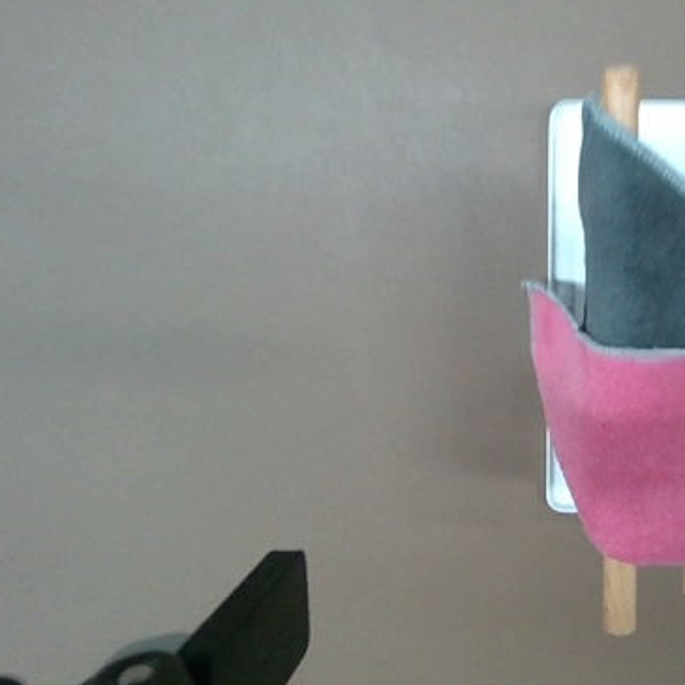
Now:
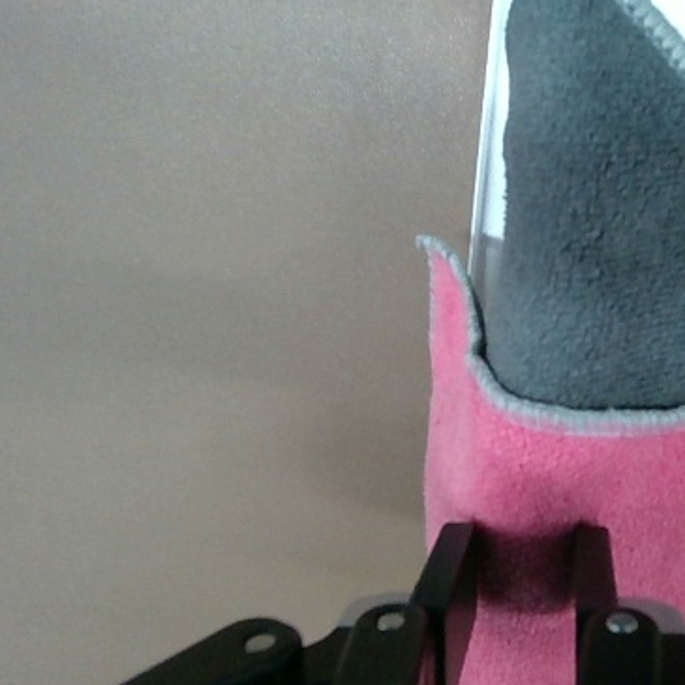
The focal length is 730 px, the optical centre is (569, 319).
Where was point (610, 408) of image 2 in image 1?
[655, 347]
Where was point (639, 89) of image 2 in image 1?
[651, 191]
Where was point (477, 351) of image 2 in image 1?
[581, 330]
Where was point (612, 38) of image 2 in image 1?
[635, 169]
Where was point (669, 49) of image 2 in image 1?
[661, 171]
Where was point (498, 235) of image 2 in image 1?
[566, 277]
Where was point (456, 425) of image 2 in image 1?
[574, 371]
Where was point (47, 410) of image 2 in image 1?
[271, 430]
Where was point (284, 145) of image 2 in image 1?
[422, 237]
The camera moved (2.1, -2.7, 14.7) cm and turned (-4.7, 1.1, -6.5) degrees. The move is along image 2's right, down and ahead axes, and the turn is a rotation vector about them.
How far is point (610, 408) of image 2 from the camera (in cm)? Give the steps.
Same point in image 1: (655, 347)
Lens distortion: small
With the camera's turn undone = (655, 347) rotated by (4.7, -1.1, 6.5) degrees = (640, 296)
Shift in y = 296 − 408 = -112 px
Pixels from centre = 296 − 319 = -23 px
Depth = (focal length × move down − pixels from centre × move ahead) / shift = (730 × (-2.7) − (-23) × 14.7) / (-112) = (-1971 − (-338.1)) / (-112) = -1632.9 / (-112) = 14.6 cm
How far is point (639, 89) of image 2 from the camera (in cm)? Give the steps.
Same point in image 1: (651, 191)
Lens distortion: small
With the camera's turn undone = (651, 191) rotated by (4.7, -1.1, 6.5) degrees = (656, 138)
Shift in y = 138 − 89 = 49 px
Pixels from centre = 138 − 319 = -181 px
Depth = (focal length × move down − pixels from centre × move ahead) / shift = (730 × (-2.7) − (-181) × 14.7) / 49 = (-1971 − (-2660.7)) / 49 = 689.7 / 49 = 14.1 cm
